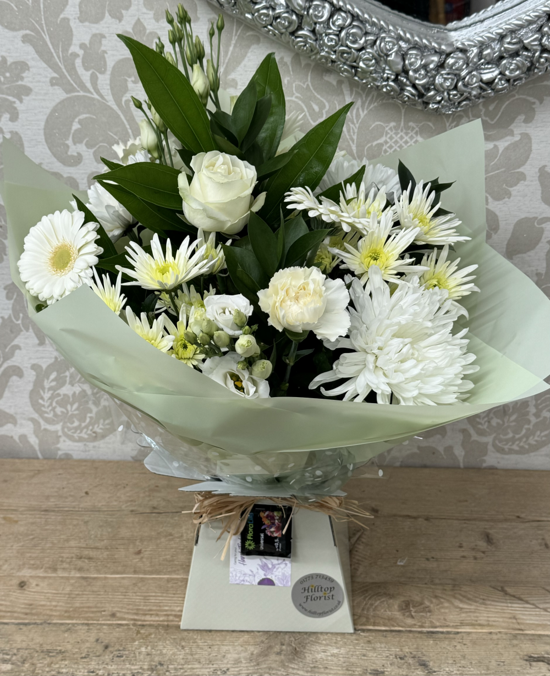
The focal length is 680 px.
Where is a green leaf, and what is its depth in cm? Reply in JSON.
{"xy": [306, 161], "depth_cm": 58.6}
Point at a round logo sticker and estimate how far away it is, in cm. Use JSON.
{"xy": [318, 595], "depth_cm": 70.6}
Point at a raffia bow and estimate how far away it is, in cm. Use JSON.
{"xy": [245, 504], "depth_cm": 67.3}
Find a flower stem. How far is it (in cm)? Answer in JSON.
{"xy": [290, 362], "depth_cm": 51.7}
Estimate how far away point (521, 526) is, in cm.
85.7
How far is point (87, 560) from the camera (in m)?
0.79
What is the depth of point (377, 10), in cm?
72.9
